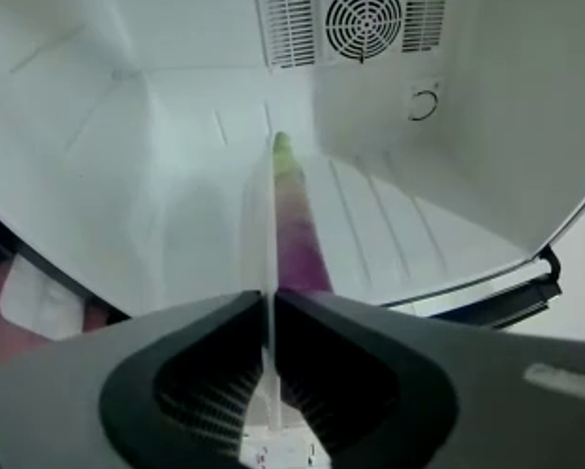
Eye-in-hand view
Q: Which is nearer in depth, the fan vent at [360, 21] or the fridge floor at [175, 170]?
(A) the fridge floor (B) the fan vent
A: (B)
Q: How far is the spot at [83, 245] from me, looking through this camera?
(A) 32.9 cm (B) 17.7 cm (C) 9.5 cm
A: (B)
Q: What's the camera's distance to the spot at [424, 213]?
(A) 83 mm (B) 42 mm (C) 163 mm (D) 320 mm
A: (D)
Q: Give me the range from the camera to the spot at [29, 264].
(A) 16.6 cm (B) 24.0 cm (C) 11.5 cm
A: (A)
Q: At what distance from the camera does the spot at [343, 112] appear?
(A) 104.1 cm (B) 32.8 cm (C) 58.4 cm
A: (B)
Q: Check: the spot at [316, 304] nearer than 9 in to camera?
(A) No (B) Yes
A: (B)
